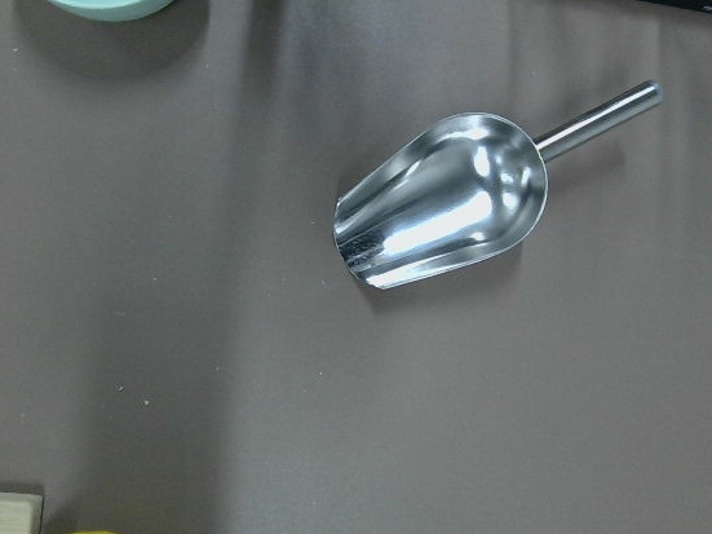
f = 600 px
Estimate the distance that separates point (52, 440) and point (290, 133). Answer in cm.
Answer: 26.3 centimeters.
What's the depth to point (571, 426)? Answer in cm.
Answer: 43.0 centimeters.
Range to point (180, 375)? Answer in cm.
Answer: 41.0 centimeters.
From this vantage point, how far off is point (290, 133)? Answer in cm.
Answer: 43.4 centimeters.
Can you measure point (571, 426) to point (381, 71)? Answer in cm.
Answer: 29.5 centimeters.
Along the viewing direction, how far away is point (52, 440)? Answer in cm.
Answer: 39.8 centimeters.
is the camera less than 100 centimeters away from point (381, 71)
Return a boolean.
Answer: True
